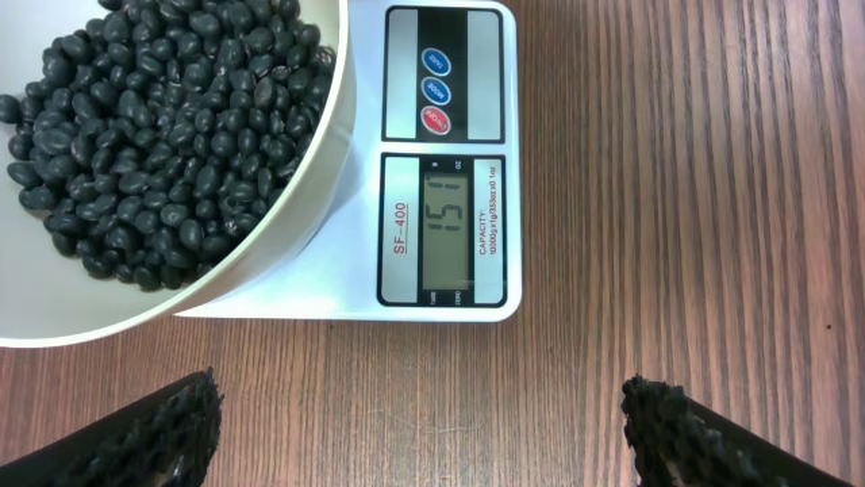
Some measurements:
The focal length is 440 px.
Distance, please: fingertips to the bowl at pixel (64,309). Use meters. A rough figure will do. 0.13 meters
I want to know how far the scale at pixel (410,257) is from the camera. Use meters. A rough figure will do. 0.19 meters
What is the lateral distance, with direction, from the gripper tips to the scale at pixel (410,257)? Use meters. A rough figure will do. left 0.01 meters
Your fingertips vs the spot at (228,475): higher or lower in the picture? higher
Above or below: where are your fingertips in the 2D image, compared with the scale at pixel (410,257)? below
